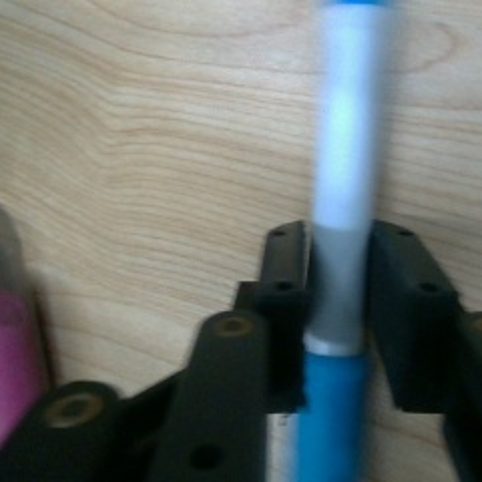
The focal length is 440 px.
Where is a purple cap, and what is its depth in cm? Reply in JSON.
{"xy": [1, 336], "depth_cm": 12.3}
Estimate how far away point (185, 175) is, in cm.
12.7
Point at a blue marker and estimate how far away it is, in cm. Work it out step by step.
Location: (356, 31)
Edges: (313, 239), (365, 242)
Size in pixels = √((365 - 313)² + (242 - 239)²) = 52 px
Actual size ≈ 1.1 cm
Distance from the camera = focal length · actual size / size in pixels = 440 · 1.1 / 52 = 9.3 cm
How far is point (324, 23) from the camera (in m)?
0.117
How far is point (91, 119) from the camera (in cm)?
13.7
